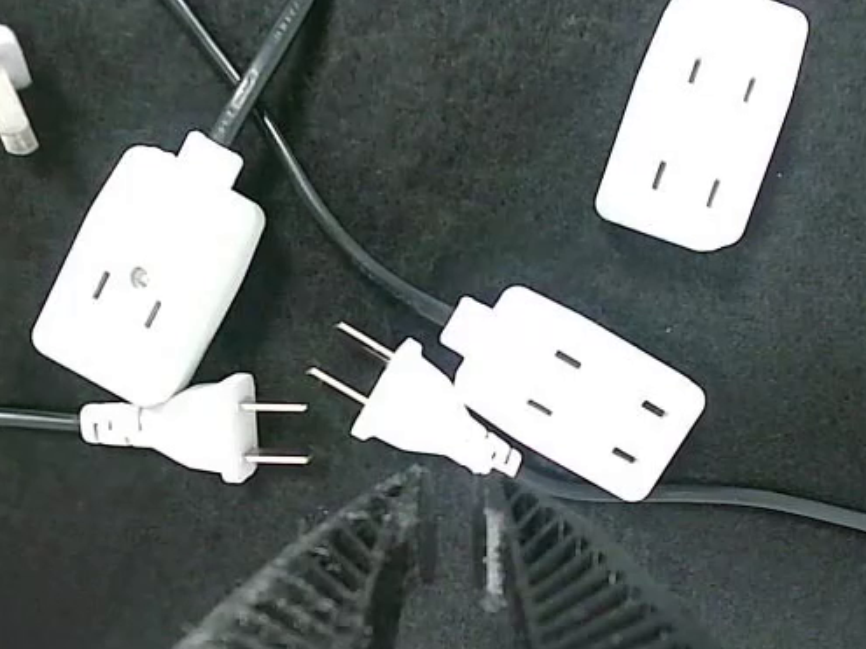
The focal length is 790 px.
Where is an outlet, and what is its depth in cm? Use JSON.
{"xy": [716, 79], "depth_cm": 16.0}
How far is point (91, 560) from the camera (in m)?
0.19
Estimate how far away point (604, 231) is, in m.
0.18
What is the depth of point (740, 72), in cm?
15.9
